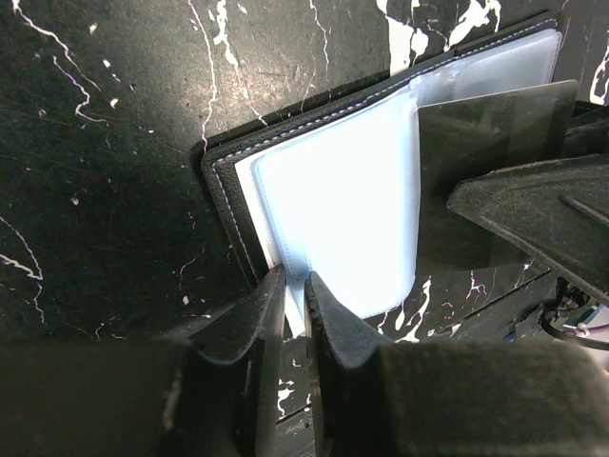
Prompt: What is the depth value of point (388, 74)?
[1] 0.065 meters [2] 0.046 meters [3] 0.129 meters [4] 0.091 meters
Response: 3

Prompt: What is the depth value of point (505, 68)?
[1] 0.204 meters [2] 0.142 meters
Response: 2

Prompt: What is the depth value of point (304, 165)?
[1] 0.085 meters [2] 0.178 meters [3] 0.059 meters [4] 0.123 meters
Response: 4

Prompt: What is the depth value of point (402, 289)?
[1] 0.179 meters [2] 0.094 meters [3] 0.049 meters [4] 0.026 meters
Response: 1

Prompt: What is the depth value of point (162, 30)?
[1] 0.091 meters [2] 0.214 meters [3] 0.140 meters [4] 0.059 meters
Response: 1

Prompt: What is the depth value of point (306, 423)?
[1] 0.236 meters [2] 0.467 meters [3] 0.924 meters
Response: 1

